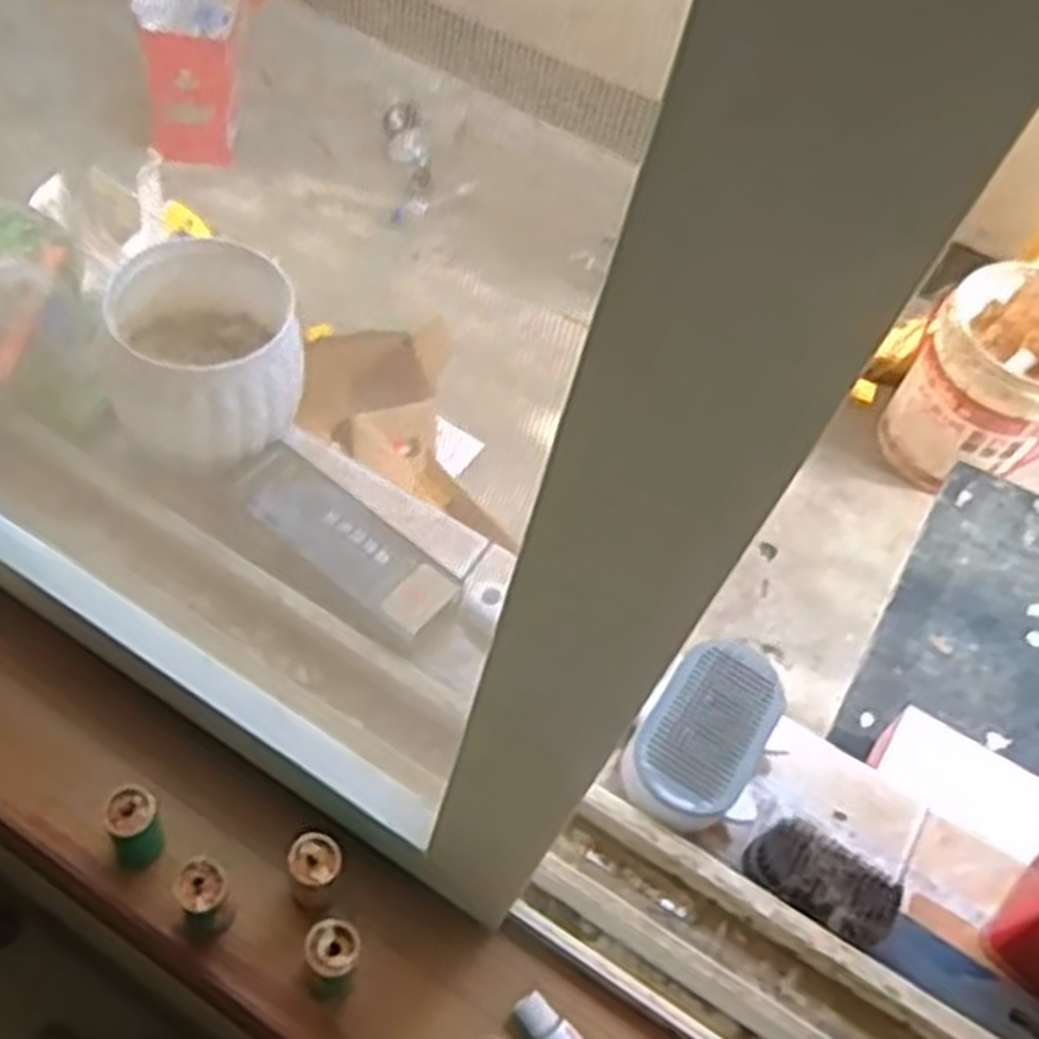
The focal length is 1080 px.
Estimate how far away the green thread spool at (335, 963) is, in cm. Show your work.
Edges: (332, 917), (332, 1000)
Physical size across the line of sight ≈ 3.7 cm
Size in pixels = 1000 - 917 = 83 px
Distance = focal length · physical size / size in pixels = 1080 · 3.7 / 83 = 48.1 cm
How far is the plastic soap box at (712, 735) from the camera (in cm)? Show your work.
Edges: (754, 647), (657, 820)
Physical size across the line of sight ≈ 10.3 cm
Size in pixels = √((754 - 657)² + (820 - 647)²) = 198 px
Distance = focal length · physical size / size in pixels = 1080 · 10.3 / 198 = 56.2 cm
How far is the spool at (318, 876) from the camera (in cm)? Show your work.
Edges: (314, 830), (314, 912)
Physical size across the line of sight ≈ 3.7 cm
Size in pixels = 912 - 830 = 82 px
Distance = focal length · physical size / size in pixels = 1080 · 3.7 / 82 = 48.7 cm
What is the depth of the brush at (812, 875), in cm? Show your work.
Edges: (756, 835), (894, 924)
Physical size across the line of sight ≈ 8.1 cm
Size in pixels = √((894 - 756)² + (924 - 835)²) = 164 px
Distance = focal length · physical size / size in pixels = 1080 · 8.1 / 164 = 53.3 cm
